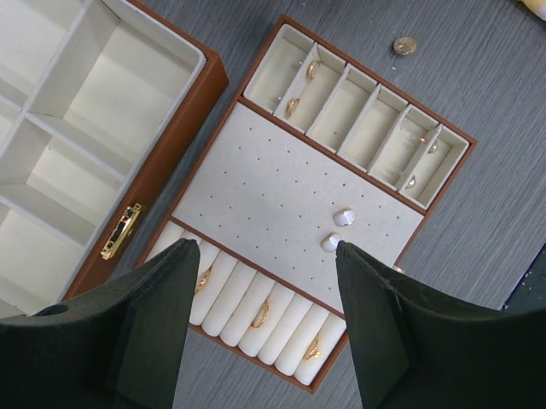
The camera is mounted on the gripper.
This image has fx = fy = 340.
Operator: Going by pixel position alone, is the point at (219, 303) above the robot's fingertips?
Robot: No.
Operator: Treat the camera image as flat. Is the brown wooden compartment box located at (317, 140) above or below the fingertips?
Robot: Above.
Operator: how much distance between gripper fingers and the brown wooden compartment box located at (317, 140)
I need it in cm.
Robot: 10cm.
